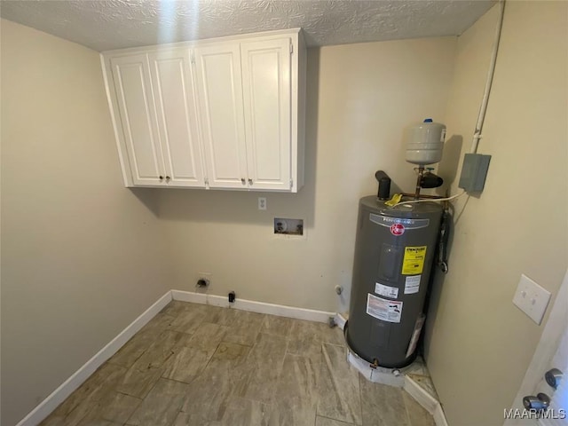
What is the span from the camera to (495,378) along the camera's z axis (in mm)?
933

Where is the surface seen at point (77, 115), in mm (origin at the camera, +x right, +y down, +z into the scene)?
(-1399, -659, 1501)

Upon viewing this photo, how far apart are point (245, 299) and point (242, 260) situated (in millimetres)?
436

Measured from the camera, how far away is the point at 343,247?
75.5 inches

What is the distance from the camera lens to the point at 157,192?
85.0 inches

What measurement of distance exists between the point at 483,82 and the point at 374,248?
1.02 meters

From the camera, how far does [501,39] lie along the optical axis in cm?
101

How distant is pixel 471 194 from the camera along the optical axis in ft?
3.83

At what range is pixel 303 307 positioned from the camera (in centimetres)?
216

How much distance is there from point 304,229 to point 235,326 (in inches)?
44.8

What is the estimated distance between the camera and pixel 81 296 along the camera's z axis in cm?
159

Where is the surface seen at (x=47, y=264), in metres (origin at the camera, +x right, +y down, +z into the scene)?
(-1.48, 0.32, 1.39)

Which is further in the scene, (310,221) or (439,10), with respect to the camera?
(310,221)

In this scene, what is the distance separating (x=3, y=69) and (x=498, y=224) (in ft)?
8.32

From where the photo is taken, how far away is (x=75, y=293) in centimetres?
155

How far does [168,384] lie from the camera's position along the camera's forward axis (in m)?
1.58

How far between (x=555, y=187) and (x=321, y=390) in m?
1.66

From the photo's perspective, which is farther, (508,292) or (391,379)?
(391,379)

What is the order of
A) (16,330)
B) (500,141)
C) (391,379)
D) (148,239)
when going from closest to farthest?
(500,141) → (16,330) → (391,379) → (148,239)

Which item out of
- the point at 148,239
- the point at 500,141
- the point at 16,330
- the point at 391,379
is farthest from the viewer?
the point at 148,239

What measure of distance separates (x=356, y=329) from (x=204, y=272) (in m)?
1.54

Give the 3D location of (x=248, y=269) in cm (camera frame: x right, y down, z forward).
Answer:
(-36, 56, 220)

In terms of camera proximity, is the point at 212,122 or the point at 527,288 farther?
the point at 212,122
